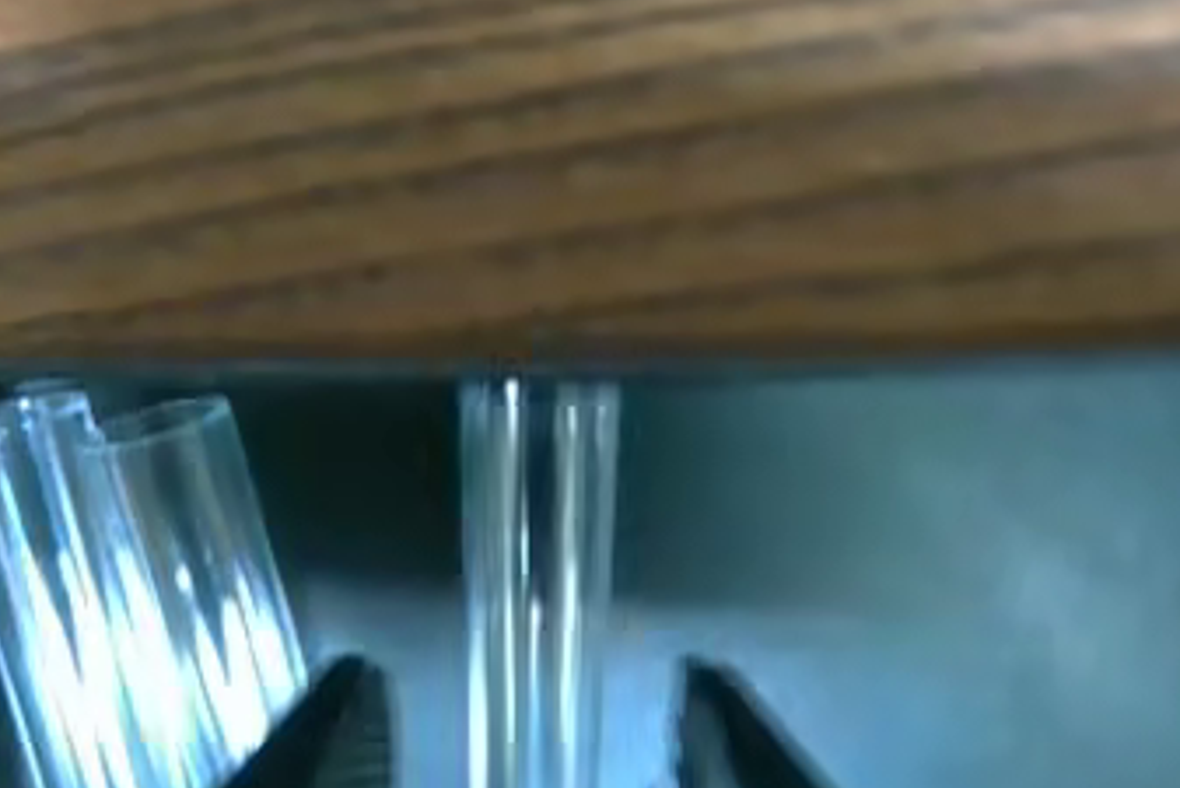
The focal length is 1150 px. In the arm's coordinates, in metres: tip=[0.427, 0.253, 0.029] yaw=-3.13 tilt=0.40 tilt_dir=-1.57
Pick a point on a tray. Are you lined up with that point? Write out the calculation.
Tray: pixel (1059, 611)
Spot straight below the gripper: (561, 554)
Offset right in the picture ≈ 0.059 m
Offset up in the picture ≈ -0.008 m
Picture right, in the arm's axes = (cos(yaw), sin(yaw)) = (cos(-3.13), sin(-3.13)) = (-1.000, -0.012)
Picture up, in the arm's axes = (-sin(yaw), cos(yaw)) = (0.012, -1.000)
Move = offset right * picture right + offset up * picture up = 0.059 * (-1.000, -0.012) + (-0.008) * (0.012, -1.000) = (-0.059, 0.007) m
Goal = tip + move = (0.427, 0.253) + (-0.059, 0.007) = (0.368, 0.260) m
Length of the move = sqrt((-0.059)^2 + 0.007^2) = 0.059 m
Lined up (within 0.02 m)? 0.059 >= 0.02, so no
